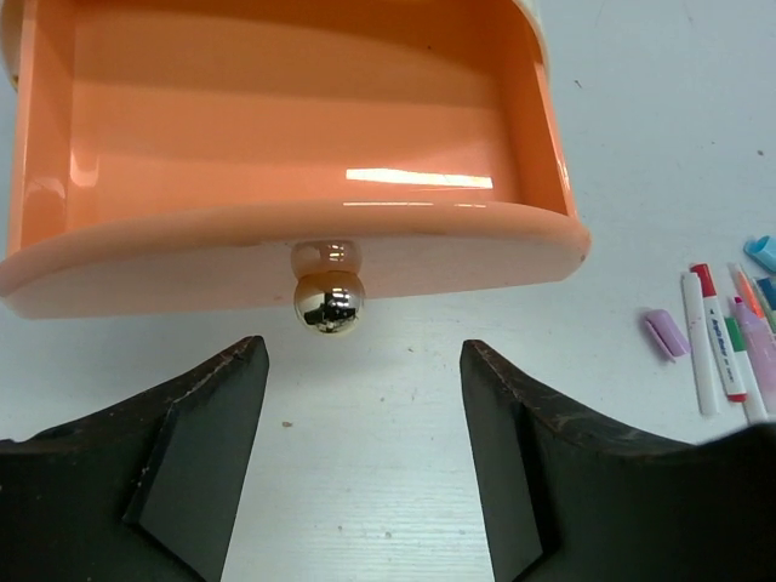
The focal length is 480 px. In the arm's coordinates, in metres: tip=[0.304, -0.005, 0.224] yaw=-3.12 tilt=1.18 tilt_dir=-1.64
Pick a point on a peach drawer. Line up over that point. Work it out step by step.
Peach drawer: at (216, 154)
Where the gripper would land: (315, 397)
Offset right in the picture ≈ -0.055 m
Offset up in the picture ≈ 0.079 m
Picture right, in the arm's axes = (cos(yaw), sin(yaw)) = (cos(-3.12), sin(-3.12)) = (-1.000, -0.022)
Picture up, in the arm's axes = (-sin(yaw), cos(yaw)) = (0.022, -1.000)
Move = offset right × picture right + offset up × picture up = -0.055 × (-1.000, -0.022) + 0.079 × (0.022, -1.000) = (0.057, -0.078) m
Target = tip + move = (0.304, -0.005) + (0.057, -0.078) = (0.361, -0.083) m
Length of the move = √(0.057² + (-0.078)²) = 0.097 m
Already lined up (within 0.02 m)? 0.097 ≥ 0.02, so no
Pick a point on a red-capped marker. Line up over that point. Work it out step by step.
Red-capped marker: at (718, 330)
Where the gripper would land: (315, 397)
Offset right in the picture ≈ 0.349 m
Offset up in the picture ≈ 0.063 m
Picture right, in the arm's axes = (cos(yaw), sin(yaw)) = (cos(-3.12), sin(-3.12)) = (-1.000, -0.022)
Picture up, in the arm's axes = (-sin(yaw), cos(yaw)) = (0.022, -1.000)
Move = offset right × picture right + offset up × picture up = 0.349 × (-1.000, -0.022) + 0.063 × (0.022, -1.000) = (-0.348, -0.071) m
Target = tip + move = (0.304, -0.005) + (-0.348, -0.071) = (-0.044, -0.076) m
Length of the move = √((-0.348)² + (-0.071)²) = 0.355 m
Already lined up (within 0.02 m)? 0.355 ≥ 0.02, so no
